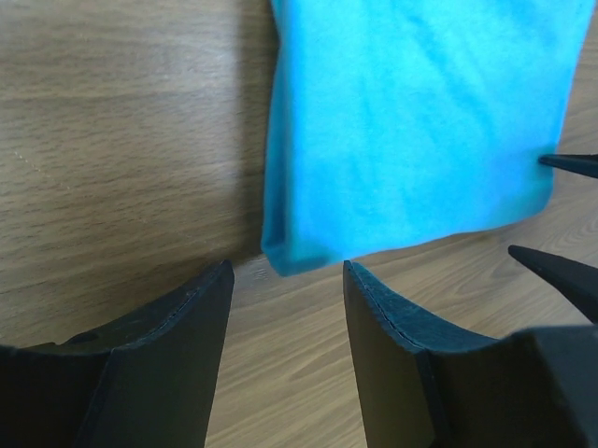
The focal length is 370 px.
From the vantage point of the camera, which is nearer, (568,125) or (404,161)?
(404,161)

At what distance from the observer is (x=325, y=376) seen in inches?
8.41

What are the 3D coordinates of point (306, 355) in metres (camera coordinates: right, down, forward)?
(0.003, 0.069, 0.198)

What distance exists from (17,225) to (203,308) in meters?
0.062

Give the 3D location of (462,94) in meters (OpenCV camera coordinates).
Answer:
(0.081, -0.067, 0.181)

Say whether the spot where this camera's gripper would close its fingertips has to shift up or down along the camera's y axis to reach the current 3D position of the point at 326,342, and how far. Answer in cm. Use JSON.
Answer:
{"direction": "down", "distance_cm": 4.7}

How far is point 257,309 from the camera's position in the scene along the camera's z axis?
0.558ft

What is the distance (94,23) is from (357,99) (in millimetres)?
91

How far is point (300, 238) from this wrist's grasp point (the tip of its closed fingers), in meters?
0.015

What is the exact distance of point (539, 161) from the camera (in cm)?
24.0

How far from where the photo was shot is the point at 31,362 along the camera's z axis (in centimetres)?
4.3

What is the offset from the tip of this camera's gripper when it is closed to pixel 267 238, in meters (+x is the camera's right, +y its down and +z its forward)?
(-0.008, -0.012, 0.002)

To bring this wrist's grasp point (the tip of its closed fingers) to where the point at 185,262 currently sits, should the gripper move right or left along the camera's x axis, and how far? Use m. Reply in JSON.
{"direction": "left", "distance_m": 0.040}

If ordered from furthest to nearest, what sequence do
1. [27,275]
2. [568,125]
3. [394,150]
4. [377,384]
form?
[568,125] > [394,150] > [27,275] > [377,384]

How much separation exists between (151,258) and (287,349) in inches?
3.48

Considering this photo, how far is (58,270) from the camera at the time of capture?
11.9 cm

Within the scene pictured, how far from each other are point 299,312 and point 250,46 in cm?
12.2

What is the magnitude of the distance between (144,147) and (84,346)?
0.252 feet

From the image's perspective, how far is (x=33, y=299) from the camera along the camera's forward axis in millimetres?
118

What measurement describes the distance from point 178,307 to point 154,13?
91 millimetres

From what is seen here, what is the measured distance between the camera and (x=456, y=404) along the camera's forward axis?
2.08 inches

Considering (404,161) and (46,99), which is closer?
(46,99)

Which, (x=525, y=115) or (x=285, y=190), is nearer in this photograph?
(x=285, y=190)

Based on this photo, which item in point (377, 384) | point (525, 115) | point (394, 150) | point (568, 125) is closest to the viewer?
point (377, 384)

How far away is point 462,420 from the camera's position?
5.2 centimetres

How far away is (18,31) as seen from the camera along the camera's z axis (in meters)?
0.097

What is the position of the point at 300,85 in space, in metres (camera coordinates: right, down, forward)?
(0.000, -0.050, 0.128)
